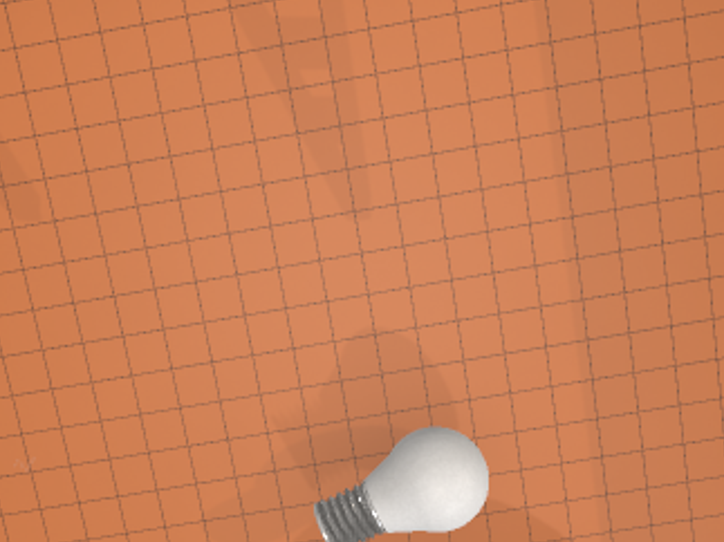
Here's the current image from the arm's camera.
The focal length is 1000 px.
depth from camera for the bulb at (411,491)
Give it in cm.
Somewhere near 19.6 centimeters.
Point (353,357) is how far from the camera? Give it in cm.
21.1 centimeters.
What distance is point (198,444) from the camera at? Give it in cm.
Maybe 21.3 centimeters.
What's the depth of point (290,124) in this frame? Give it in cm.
I'd say 20.4 centimeters.
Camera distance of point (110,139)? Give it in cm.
Maybe 20.3 centimeters.
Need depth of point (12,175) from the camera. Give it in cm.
Approximately 20.3 centimeters.
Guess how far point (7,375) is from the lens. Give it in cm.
Roughly 21.0 centimeters.
